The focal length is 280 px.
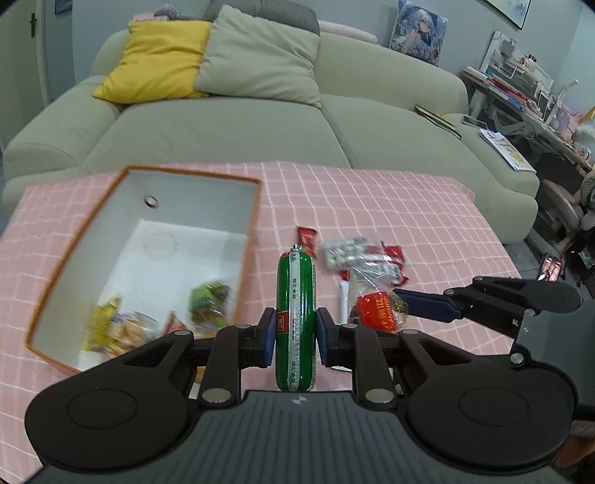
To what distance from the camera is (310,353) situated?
132 mm

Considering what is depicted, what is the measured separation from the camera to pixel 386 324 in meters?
0.168

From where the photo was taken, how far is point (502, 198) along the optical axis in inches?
34.16

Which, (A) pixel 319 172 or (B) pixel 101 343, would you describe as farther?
(A) pixel 319 172

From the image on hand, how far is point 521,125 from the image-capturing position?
3.507 ft

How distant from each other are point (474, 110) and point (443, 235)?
1374 mm

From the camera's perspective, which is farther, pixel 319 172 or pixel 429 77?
pixel 429 77

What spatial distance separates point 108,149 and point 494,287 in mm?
812

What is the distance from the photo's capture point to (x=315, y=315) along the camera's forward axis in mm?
141

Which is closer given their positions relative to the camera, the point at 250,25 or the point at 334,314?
the point at 334,314

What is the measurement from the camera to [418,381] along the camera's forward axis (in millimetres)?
71

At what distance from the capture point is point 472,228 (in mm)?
602

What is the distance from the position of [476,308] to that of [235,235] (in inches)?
14.58

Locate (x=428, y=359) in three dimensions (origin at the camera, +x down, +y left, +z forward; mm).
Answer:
(34, -40, 74)

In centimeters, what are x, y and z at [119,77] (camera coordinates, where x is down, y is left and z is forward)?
(-58.2, 61.3, 66.4)

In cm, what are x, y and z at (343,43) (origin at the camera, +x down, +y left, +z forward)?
(-93.8, -20.1, 100.4)

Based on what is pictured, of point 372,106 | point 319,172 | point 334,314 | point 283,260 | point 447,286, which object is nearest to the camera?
point 283,260

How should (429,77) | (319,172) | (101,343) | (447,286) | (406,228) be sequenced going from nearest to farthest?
(101,343) → (447,286) → (406,228) → (319,172) → (429,77)

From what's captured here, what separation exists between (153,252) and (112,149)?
41.4 cm

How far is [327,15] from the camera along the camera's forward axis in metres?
1.000

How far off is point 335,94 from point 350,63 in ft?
0.574

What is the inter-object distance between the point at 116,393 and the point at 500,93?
171.5 cm

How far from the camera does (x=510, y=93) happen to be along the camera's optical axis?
96.2 cm
